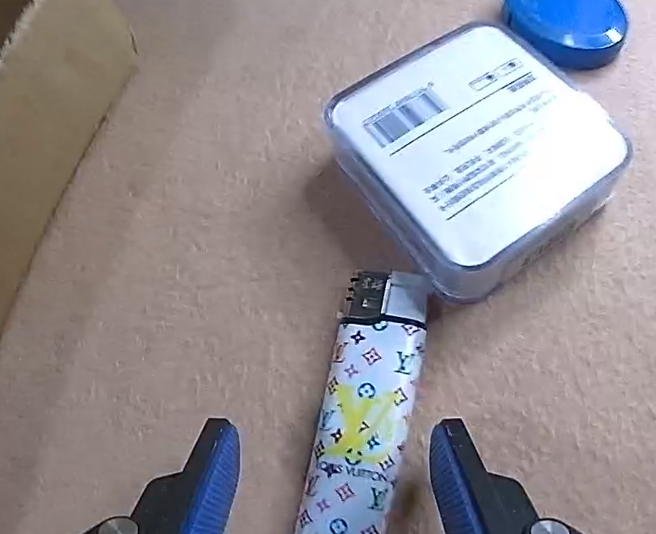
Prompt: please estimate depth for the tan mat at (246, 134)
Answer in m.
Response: 0.182 meters.

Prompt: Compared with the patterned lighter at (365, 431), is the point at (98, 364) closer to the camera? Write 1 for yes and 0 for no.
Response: 0

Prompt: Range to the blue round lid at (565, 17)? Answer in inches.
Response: I'd estimate 6.5 inches.

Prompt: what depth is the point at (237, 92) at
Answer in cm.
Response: 19.1 centimeters or so.

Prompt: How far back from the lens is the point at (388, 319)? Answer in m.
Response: About 0.136 meters from the camera.

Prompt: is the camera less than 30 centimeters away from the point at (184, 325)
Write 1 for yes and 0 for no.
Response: 1

